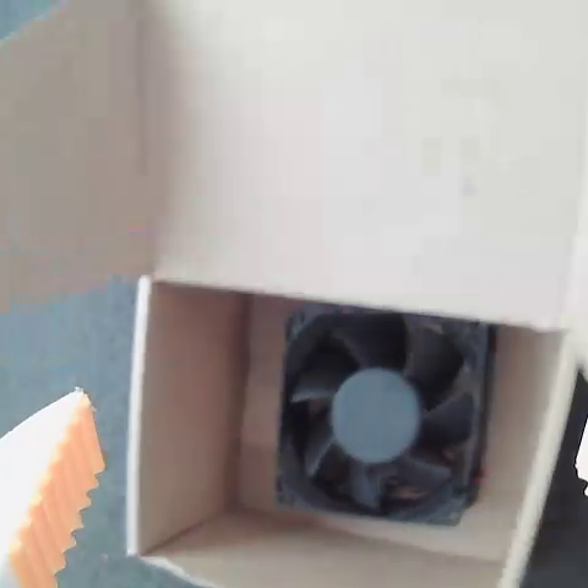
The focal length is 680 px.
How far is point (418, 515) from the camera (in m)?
0.30
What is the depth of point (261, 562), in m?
0.29
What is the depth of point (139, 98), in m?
0.24
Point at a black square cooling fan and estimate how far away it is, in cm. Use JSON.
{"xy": [379, 418], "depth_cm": 30.8}
